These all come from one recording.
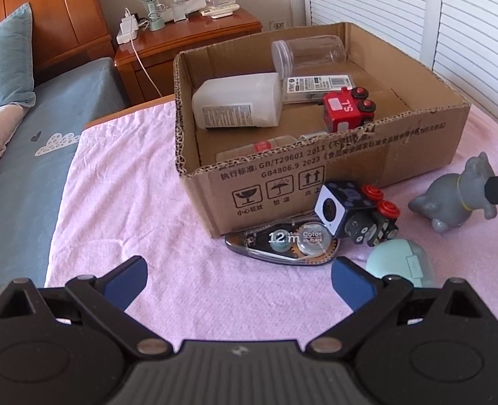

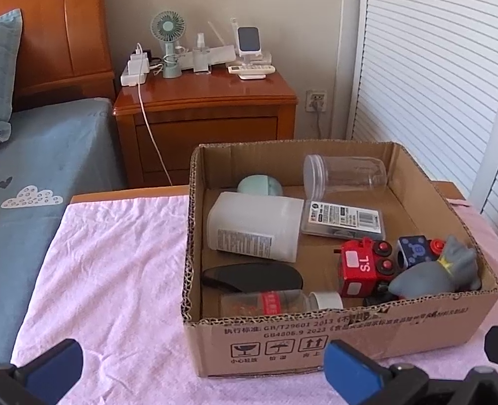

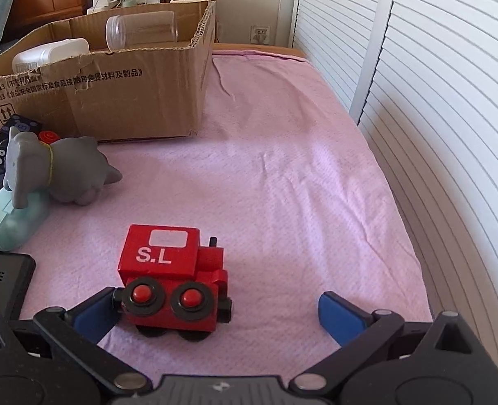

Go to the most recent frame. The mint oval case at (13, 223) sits 14.4 cm from the camera.
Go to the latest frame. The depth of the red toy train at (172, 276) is 12.7 cm.
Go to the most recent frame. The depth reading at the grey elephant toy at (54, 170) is 15.8 cm.
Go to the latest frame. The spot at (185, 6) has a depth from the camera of 35.0 cm.
